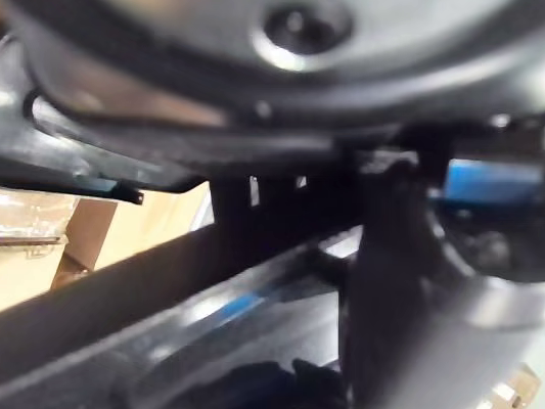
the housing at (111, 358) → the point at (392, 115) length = 7.8 cm
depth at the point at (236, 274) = 7.6 cm
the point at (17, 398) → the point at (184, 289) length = 4.0 cm
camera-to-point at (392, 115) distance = 4.7 cm
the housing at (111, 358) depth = 7.1 cm
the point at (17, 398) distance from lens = 6.5 cm
